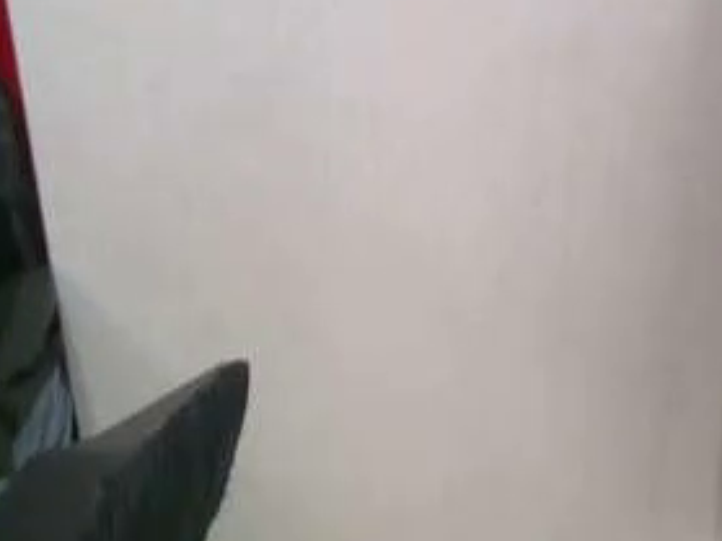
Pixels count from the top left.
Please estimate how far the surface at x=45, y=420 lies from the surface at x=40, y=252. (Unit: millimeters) 85 mm.
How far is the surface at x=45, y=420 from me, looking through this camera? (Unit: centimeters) 58.9 cm.
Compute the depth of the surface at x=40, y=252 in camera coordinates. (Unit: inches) 23.8 in.
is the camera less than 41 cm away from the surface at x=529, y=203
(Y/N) N.
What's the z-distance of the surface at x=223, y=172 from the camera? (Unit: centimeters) 55.0 cm.
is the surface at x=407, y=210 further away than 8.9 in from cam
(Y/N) Y.
